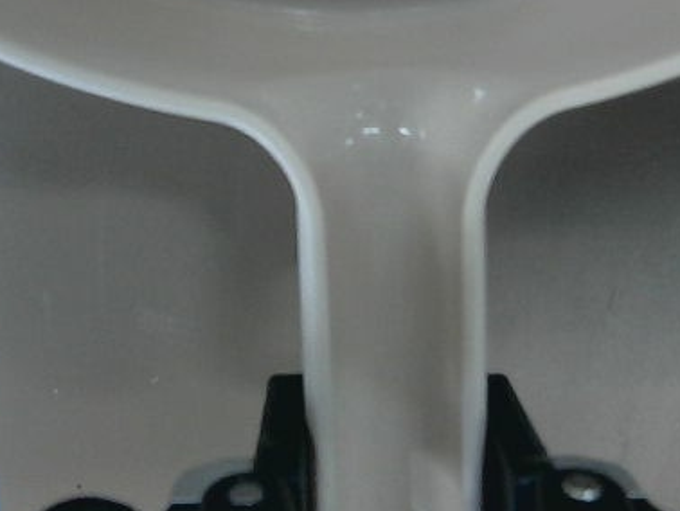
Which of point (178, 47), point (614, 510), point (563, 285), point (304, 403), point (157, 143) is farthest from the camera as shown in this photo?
point (563, 285)

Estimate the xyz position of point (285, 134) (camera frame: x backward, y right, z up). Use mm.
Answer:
(-146, -10, 21)

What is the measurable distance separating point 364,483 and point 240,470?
39mm

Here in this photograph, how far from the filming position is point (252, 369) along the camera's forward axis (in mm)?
234

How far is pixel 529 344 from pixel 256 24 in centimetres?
11.6

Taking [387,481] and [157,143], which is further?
[157,143]

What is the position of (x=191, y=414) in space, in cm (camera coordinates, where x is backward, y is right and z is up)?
(-23.9, -4.2, -4.5)

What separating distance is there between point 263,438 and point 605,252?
0.130 metres

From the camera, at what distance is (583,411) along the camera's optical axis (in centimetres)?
24.6

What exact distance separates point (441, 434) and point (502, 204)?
8.5cm

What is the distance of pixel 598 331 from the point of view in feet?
0.773

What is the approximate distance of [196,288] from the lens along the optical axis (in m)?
0.224

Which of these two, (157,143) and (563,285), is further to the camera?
(563,285)

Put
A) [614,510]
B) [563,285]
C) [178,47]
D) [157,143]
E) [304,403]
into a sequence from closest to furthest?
[614,510], [304,403], [178,47], [157,143], [563,285]

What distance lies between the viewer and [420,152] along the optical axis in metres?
0.149

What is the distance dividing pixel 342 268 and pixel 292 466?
1.51 inches

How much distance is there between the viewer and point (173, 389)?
23.5 cm

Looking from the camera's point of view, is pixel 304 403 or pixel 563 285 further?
pixel 563 285

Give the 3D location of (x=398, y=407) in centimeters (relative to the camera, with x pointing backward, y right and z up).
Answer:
(-15.1, 1.0, -2.7)

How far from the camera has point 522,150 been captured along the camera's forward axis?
214mm

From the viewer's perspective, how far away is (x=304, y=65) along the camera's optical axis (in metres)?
0.171

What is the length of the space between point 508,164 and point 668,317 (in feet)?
0.216

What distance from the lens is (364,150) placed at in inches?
5.88
